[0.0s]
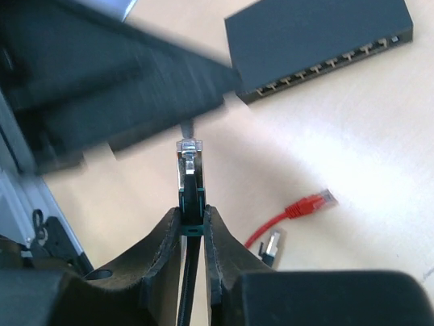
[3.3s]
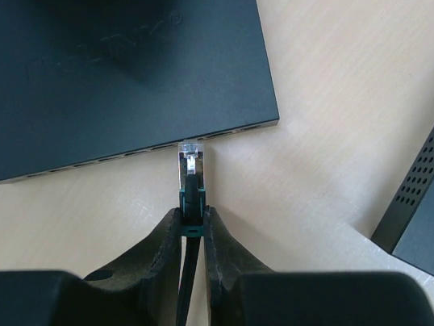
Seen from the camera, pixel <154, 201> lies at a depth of 17.0 centimetres.
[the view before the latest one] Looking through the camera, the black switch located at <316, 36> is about 29.7 centimetres away.
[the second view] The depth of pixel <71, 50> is 14.8 centimetres.
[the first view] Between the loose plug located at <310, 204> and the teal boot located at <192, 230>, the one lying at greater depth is the loose plug.
